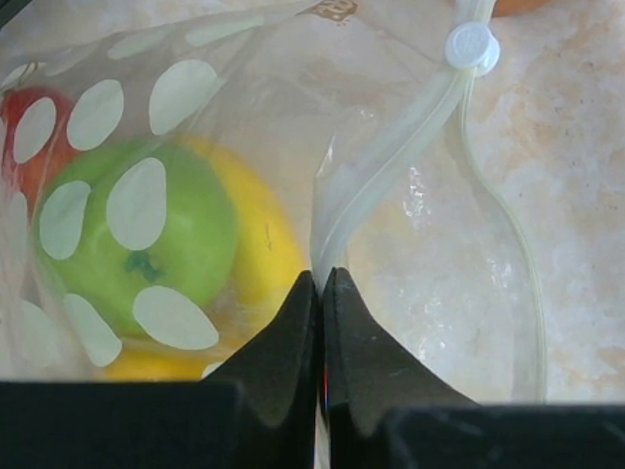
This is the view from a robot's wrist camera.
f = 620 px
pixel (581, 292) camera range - 17 inches.
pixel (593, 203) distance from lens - 17 inches.
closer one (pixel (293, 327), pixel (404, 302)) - Pixel (293, 327).
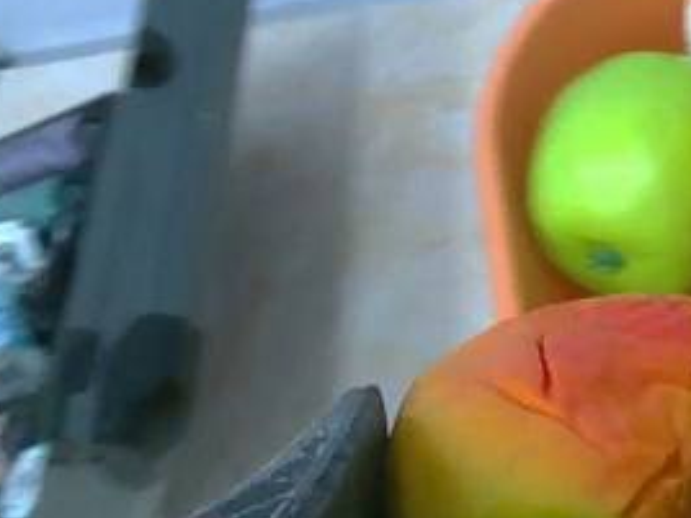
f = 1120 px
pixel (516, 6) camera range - 26 inches.
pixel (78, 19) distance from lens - 37 inches.
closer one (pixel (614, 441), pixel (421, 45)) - Pixel (614, 441).
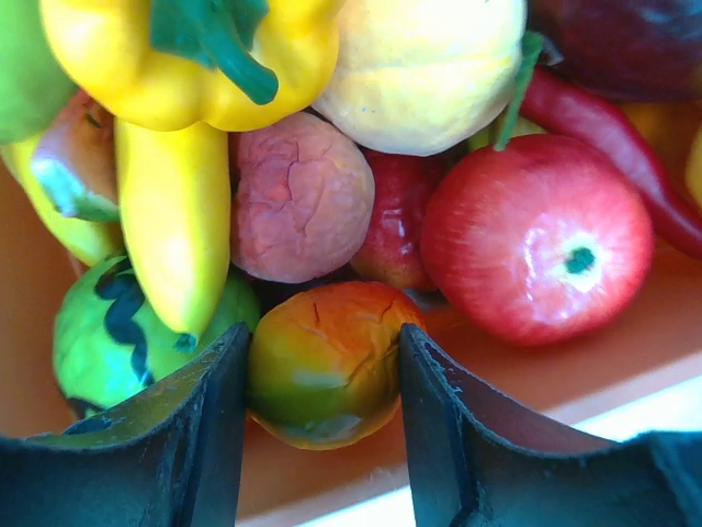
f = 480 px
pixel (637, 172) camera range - 7 inches.
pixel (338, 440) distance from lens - 5 inches.
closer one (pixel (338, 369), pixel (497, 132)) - Pixel (338, 369).
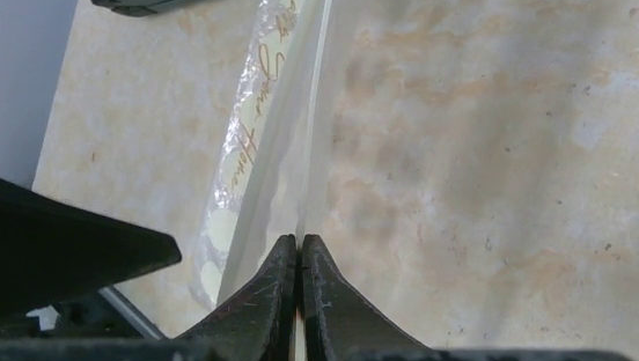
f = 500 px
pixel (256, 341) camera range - 3 inches.
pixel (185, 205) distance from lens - 16 inches.
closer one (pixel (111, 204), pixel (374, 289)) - Pixel (374, 289).
